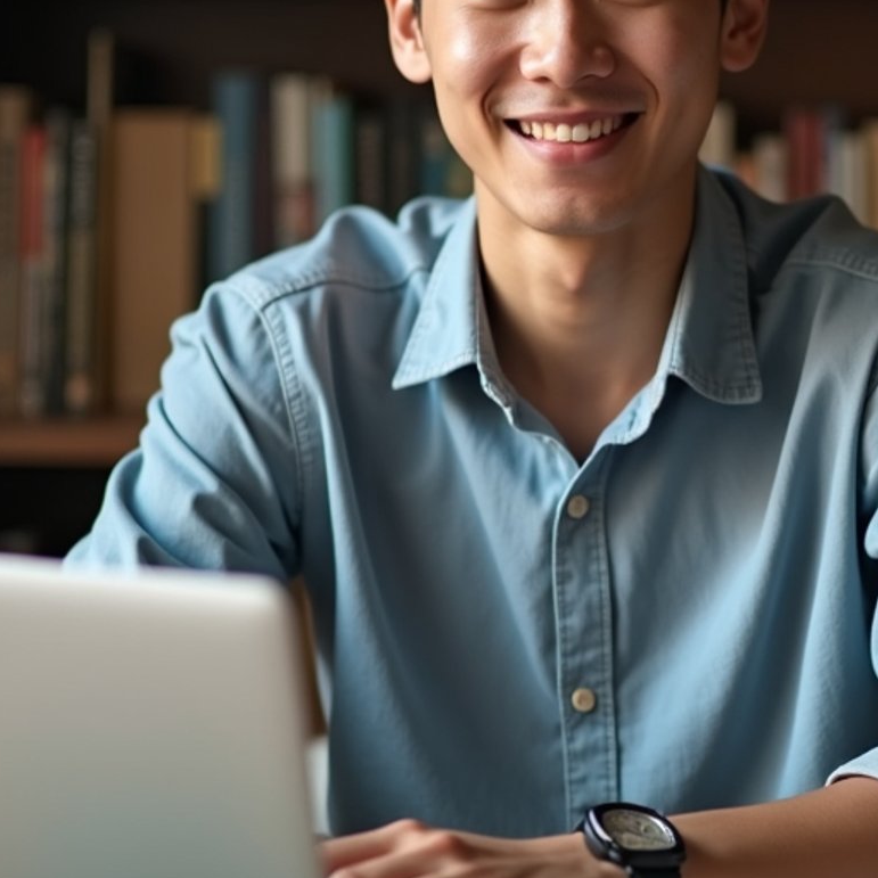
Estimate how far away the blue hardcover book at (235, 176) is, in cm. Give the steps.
Edges: (232, 71), (227, 278)
Actual size ≈ 22.1 cm
Size in pixels = √((232 − 227)² + (278 − 71)²) = 207 px
Focal length ≈ 2170 px
Depth = focal length × actual size ÷ size in pixels = 2170 × 22.1 ÷ 207 = 231.7 cm
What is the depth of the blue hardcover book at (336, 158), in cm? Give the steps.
Edges: (324, 92), (323, 224)
Actual size ≈ 14.2 cm
Size in pixels = √((324 − 323)² + (224 − 92)²) = 132 px
Depth = focal length × actual size ÷ size in pixels = 2170 × 14.2 ÷ 132 = 233.4 cm
